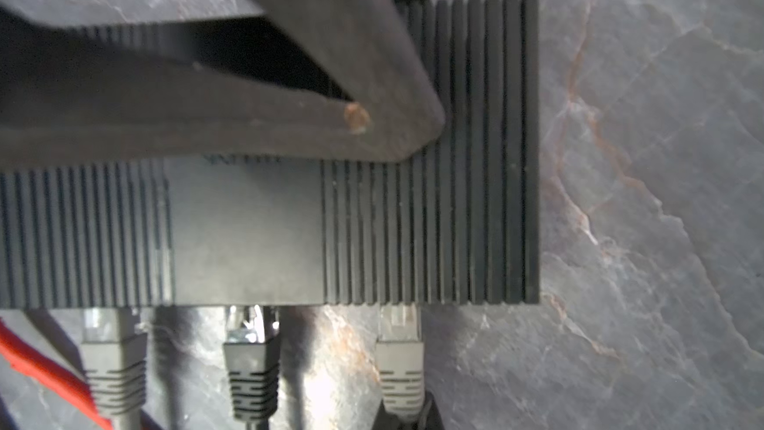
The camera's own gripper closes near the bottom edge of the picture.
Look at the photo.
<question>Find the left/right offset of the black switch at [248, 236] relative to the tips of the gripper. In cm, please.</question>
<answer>3.7cm left, more or less.</answer>
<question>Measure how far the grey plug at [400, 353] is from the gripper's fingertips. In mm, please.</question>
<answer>It measures 26mm.</answer>
